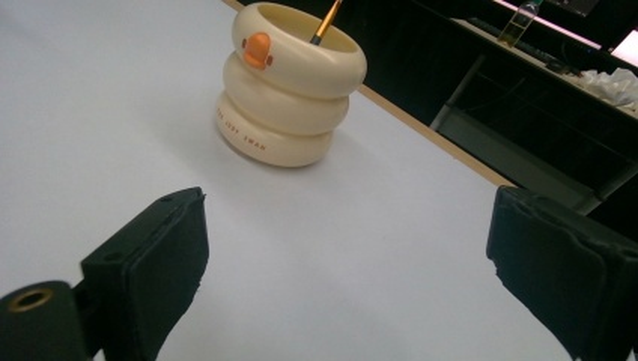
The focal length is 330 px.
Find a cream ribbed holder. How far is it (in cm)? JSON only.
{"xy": [291, 78], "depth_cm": 21.4}
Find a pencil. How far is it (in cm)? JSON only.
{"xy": [324, 26], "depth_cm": 26.6}
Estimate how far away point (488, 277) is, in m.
0.265
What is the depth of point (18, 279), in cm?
14.1
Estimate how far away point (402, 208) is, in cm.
29.2
